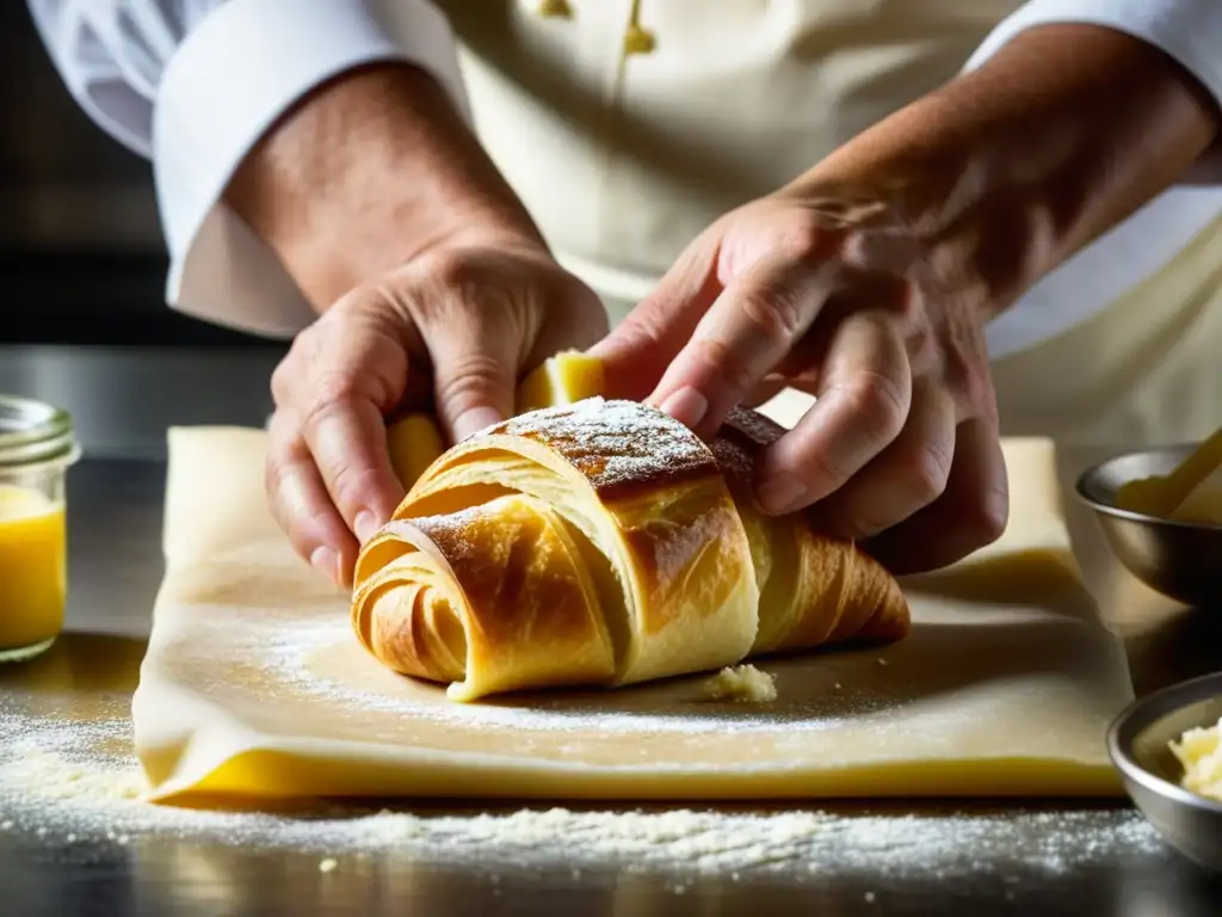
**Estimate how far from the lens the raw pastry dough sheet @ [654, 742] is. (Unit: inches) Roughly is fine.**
26 inches.

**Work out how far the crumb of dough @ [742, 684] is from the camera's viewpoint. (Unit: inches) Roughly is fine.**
27 inches.

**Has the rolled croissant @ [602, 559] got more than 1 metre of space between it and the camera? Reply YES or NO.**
NO.

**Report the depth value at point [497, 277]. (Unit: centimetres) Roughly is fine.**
81 centimetres.

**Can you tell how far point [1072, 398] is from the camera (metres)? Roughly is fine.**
1.06 metres.

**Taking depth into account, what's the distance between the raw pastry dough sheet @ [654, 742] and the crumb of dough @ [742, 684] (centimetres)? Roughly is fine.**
4 centimetres.

